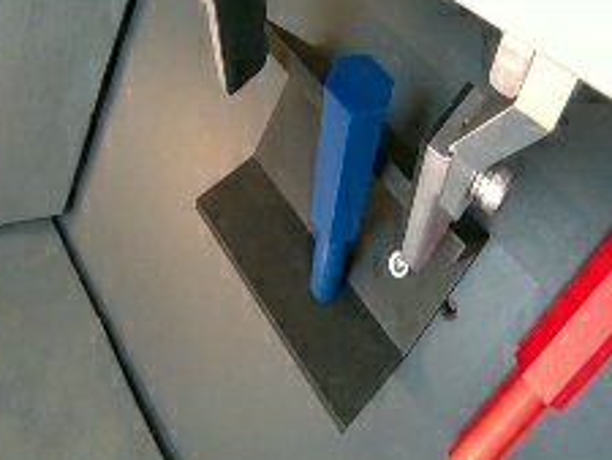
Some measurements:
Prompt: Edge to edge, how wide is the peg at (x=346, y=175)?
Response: Approximately 1.9 centimetres.

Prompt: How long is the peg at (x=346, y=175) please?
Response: Approximately 9.8 centimetres.

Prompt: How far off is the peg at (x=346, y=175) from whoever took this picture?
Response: Approximately 14.6 centimetres.

